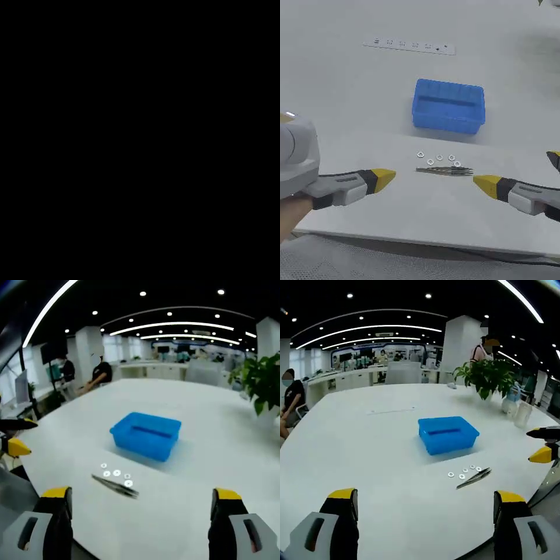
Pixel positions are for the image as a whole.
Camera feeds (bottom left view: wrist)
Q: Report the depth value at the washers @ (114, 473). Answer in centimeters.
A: 26.3 cm or so.
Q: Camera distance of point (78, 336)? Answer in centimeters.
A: Close to 277.3 cm.
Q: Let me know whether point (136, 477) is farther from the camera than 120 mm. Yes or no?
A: yes
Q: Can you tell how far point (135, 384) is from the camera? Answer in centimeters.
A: About 97.2 cm from the camera.
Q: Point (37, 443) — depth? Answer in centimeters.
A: Its depth is about 38.6 cm.
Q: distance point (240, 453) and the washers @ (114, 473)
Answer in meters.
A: 0.356 m
